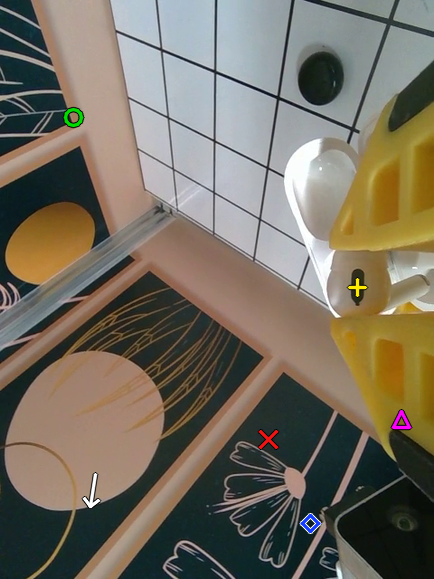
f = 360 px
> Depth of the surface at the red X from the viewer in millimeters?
The surface at the red X has a depth from the camera of 570 millimeters.
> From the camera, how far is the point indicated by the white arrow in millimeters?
The point indicated by the white arrow lies at roughly 515 millimeters from the camera.
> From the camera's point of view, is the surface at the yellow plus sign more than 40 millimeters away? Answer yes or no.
Yes
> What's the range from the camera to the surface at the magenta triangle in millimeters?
Measured from the camera, the surface at the magenta triangle is 61 millimeters away.
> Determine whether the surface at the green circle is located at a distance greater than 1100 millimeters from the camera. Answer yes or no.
No
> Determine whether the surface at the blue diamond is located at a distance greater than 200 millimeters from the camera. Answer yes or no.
Yes
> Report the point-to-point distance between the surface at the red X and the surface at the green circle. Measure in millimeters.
The vector from the surface at the red X to the surface at the green circle has a length of 602 millimeters.
